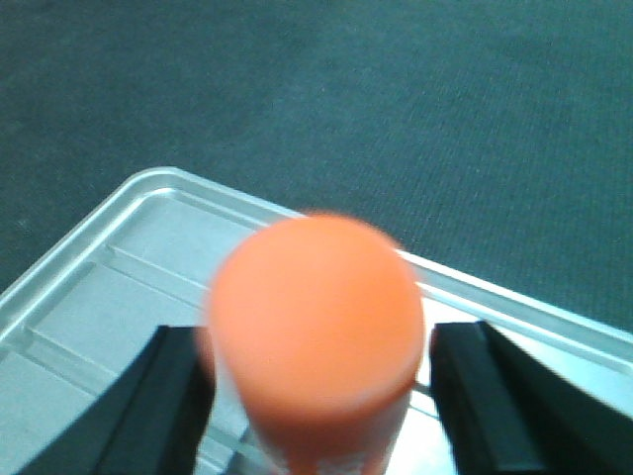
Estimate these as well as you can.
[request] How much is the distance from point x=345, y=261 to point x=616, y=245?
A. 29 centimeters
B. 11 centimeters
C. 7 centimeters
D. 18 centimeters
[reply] D
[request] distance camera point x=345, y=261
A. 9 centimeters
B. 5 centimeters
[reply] A
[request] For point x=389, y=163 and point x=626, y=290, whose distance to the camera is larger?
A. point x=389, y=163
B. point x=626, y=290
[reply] A
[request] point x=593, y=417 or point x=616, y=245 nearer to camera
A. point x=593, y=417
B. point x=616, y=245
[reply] A
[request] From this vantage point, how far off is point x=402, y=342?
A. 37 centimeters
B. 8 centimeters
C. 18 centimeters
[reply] B
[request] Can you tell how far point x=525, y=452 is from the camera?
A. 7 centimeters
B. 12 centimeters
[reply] A
